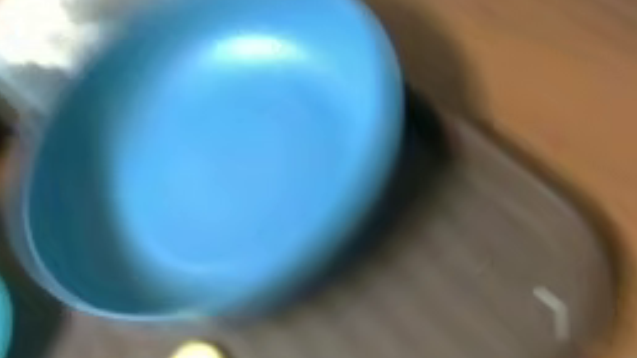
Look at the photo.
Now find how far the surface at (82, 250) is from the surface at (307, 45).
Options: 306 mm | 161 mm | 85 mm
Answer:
161 mm
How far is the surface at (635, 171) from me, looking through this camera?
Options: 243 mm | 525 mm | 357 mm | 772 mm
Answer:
357 mm
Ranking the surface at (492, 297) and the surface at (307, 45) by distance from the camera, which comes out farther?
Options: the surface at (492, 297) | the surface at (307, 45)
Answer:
the surface at (307, 45)
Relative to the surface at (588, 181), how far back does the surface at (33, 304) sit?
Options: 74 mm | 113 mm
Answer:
74 mm
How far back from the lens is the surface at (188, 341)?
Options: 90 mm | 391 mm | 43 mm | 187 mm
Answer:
391 mm
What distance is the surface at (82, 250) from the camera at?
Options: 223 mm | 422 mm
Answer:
422 mm
